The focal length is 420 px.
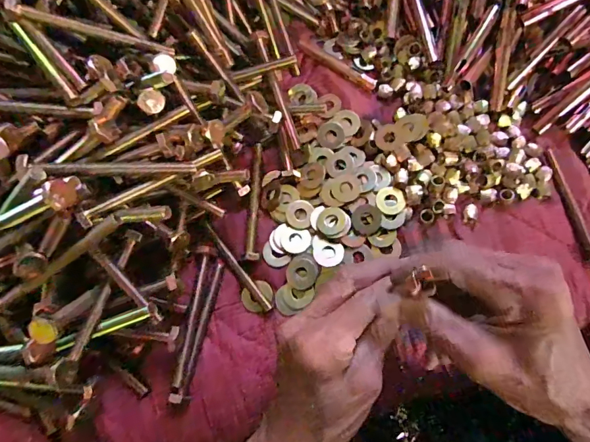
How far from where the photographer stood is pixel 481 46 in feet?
1.145

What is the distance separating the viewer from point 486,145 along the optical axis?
34.1cm

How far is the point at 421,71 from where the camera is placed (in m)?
0.369

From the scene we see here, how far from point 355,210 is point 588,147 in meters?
0.212

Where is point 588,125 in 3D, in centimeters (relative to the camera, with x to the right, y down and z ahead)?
(25.2, -8.2, 33.7)

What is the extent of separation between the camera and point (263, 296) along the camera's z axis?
1.097 ft

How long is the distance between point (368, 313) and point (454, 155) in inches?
6.28

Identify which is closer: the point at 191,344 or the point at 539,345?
the point at 539,345

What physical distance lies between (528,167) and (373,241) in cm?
15.0

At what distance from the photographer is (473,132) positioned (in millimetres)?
345

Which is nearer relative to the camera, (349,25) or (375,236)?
(375,236)

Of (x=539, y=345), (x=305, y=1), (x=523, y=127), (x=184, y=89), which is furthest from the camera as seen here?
(x=305, y=1)

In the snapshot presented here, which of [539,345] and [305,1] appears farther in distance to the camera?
[305,1]

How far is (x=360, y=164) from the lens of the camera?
35.3cm

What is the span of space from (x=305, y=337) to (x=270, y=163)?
0.583ft

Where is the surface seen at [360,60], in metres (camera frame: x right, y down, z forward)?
(0.062, -0.152, 0.388)

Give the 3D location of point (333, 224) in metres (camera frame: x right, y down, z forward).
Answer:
(0.032, 0.003, 0.340)

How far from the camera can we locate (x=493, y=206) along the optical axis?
1.100 feet

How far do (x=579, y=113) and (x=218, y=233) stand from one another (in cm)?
32.3

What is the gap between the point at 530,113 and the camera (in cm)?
35.6

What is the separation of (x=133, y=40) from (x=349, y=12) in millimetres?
200

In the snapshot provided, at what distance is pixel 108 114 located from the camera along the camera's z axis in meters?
0.285

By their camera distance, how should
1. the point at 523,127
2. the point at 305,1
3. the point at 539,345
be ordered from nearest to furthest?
the point at 539,345, the point at 523,127, the point at 305,1
